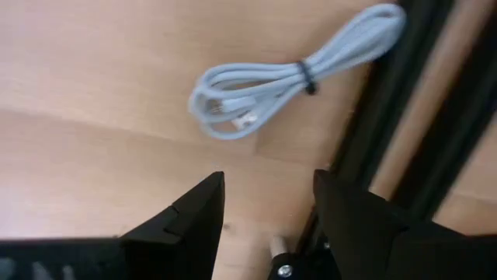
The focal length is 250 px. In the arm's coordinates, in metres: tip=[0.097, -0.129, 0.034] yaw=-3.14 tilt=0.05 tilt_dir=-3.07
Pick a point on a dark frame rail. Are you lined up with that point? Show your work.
Dark frame rail: at (388, 124)
Where the gripper would land: (261, 142)
Gap right in the image ≈ 0.075 m
Gap up in the image ≈ 0.012 m
Image right, in the arm's axes = (cos(yaw), sin(yaw)) = (cos(-3.14), sin(-3.14)) = (-1.000, -0.002)
Image up, in the arm's axes = (-sin(yaw), cos(yaw)) = (0.002, -1.000)
Move = gap right × image right + gap up × image up = 0.075 × (-1.000, -0.002) + 0.012 × (0.002, -1.000) = (-0.075, -0.012) m
Goal = tip + move = (0.097, -0.129) + (-0.075, -0.012) = (0.022, -0.141) m
Distance to move = √((-0.075)² + (-0.012)²) = 0.076 m
Lined up (within 0.02 m)? 0.076 ≥ 0.02, so no
